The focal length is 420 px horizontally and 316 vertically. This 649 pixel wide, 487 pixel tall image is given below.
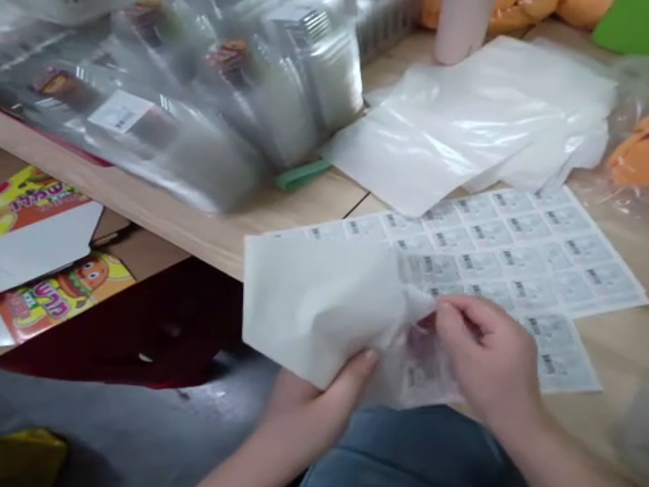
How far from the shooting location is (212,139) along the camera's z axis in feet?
1.13

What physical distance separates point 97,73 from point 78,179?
19.5cm

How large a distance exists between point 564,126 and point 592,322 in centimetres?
26.7

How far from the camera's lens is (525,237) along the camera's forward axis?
0.40 meters

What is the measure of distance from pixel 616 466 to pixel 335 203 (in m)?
0.36

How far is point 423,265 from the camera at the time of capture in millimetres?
389

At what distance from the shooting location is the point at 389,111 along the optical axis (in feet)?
1.55

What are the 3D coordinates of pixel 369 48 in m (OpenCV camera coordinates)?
(0.058, -0.333, 0.503)

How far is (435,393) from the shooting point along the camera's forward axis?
1.157 feet

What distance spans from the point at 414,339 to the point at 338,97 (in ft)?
1.13

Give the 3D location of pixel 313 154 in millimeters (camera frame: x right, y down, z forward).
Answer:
(-12, -136, 463)

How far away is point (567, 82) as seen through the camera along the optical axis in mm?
440

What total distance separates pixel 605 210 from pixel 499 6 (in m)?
0.37

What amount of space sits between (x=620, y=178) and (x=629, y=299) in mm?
163

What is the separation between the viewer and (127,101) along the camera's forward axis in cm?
30.0

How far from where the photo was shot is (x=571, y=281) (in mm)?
378

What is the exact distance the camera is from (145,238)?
0.59m

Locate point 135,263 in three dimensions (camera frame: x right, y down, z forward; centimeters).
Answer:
(-24.8, 3.1, 56.8)
